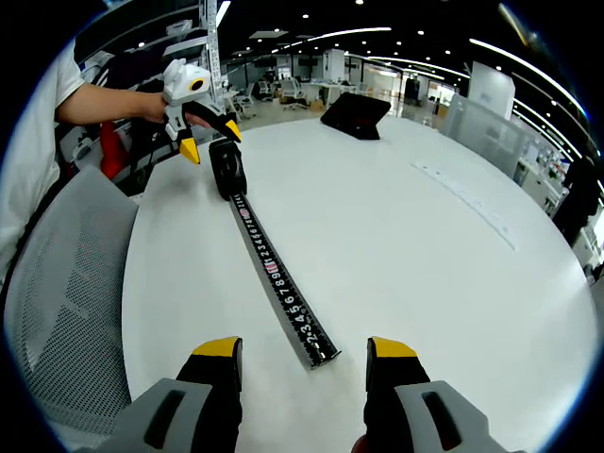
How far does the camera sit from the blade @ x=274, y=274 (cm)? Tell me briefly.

19.0 centimeters from the camera.

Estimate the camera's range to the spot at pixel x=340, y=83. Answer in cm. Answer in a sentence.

Its depth is about 391.9 centimeters.

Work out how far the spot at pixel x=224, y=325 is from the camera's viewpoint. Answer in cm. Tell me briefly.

16.1 centimeters from the camera.

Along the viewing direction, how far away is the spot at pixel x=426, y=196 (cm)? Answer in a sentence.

The spot at pixel x=426, y=196 sits about 29.1 centimeters away.

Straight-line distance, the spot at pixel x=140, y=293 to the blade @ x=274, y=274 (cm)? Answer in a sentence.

The distance is about 17.2 centimeters.

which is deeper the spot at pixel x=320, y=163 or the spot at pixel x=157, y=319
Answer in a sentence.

It's the spot at pixel x=320, y=163.

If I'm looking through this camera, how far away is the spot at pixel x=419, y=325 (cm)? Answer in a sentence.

It's 15.5 centimeters away.

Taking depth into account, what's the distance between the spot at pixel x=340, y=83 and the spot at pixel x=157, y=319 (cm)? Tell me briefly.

About 565.7 centimeters apart.

